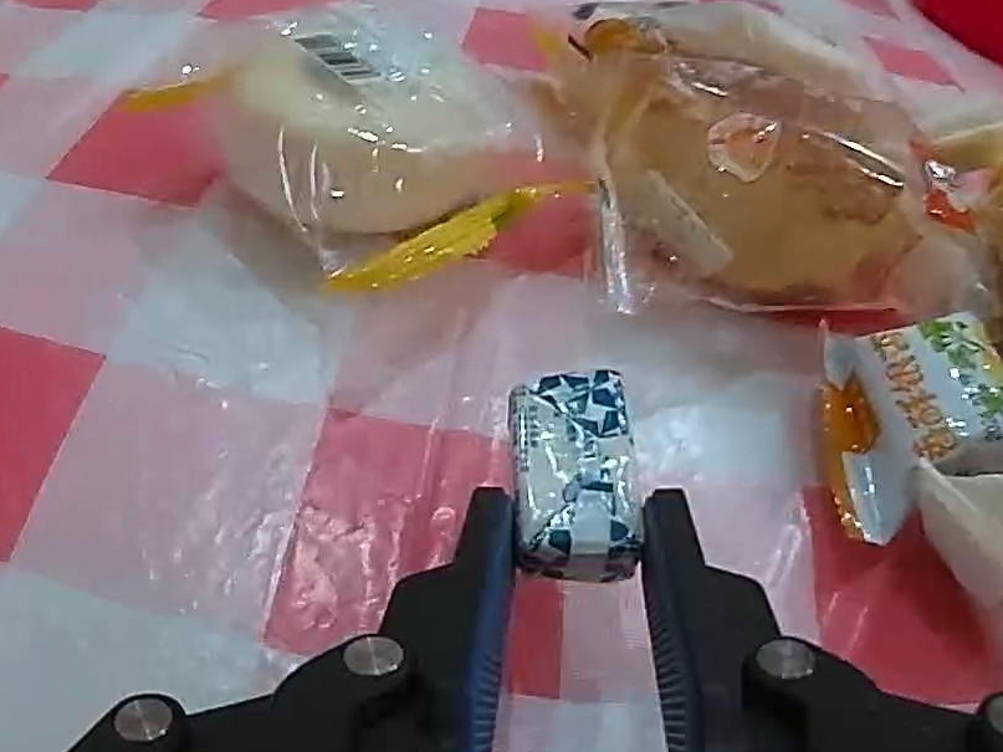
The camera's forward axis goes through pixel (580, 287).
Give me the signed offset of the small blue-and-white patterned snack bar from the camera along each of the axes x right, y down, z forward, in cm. (0.0, 2.6, 11.9)
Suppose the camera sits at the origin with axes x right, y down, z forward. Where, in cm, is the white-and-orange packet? (7.9, 2.2, 15.2)
